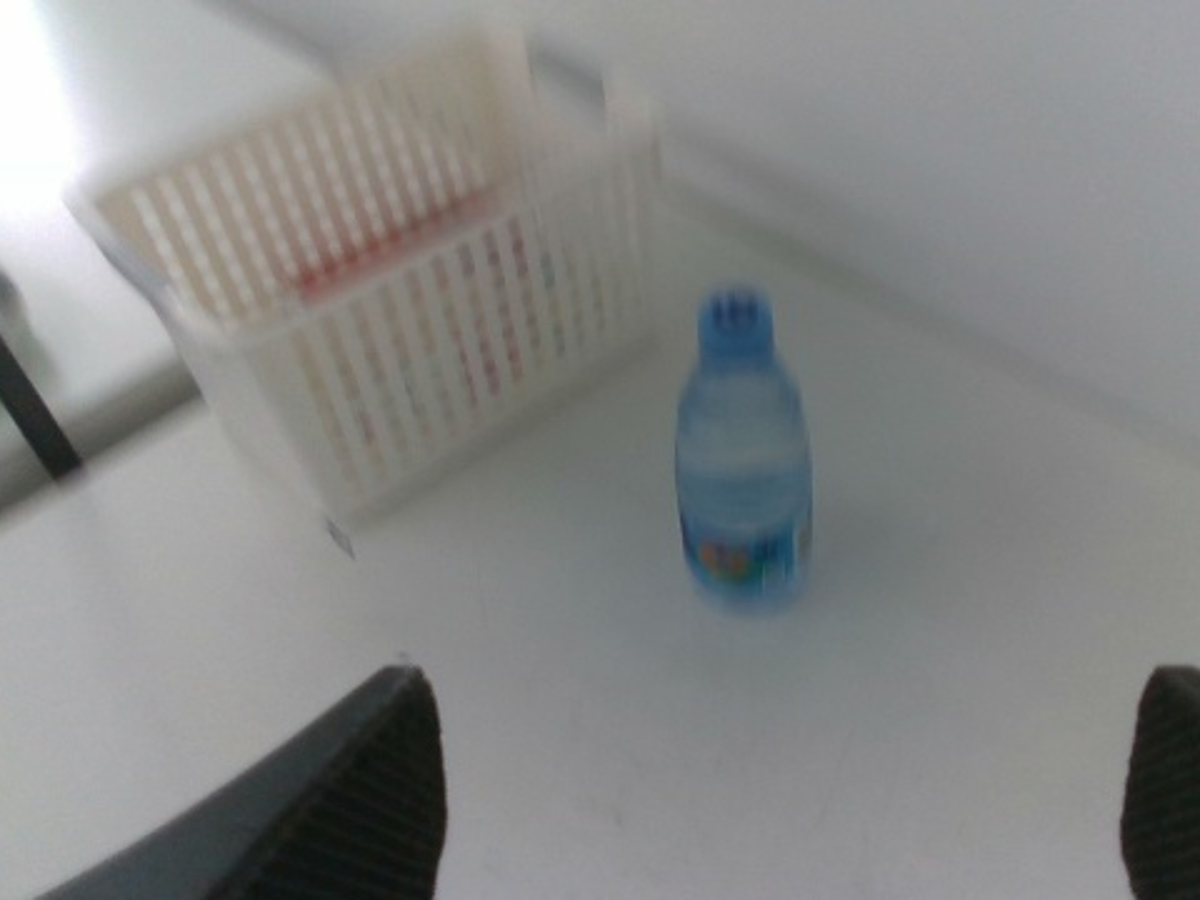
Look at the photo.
(1) More than 10 centimetres wide: is that true of the bottle at pixel [743, 456]? True or false?
Solution: False
(2) What's the distance from my viewpoint to the bottle at pixel [743, 456]? Report lengths in cm. Just the number.
Solution: 49.1
